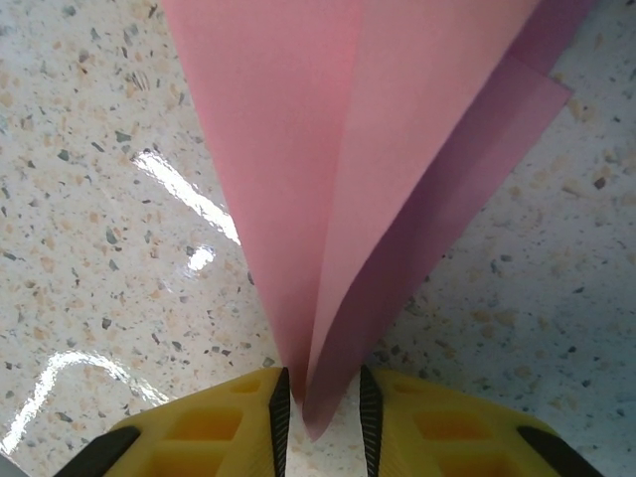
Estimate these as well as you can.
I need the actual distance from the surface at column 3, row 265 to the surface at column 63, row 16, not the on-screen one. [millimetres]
Around 69 mm, point to point.
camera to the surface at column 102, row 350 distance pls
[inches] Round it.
Its depth is about 4 in.
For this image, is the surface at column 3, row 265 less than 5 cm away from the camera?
no
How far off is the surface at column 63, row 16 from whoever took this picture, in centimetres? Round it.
About 9 cm.
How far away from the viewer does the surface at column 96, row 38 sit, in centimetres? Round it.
About 9 cm.
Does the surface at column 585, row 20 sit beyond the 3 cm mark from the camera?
yes
